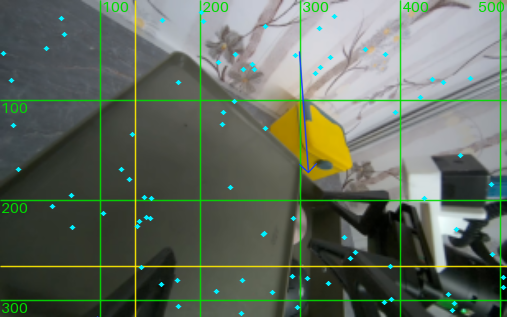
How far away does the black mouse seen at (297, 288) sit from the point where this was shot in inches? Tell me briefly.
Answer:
Around 8.5 in.
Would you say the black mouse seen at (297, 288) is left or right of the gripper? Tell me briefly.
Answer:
Easy: right.
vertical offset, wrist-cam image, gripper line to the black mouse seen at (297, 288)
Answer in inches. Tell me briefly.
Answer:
5.7 in down in the wrist view.
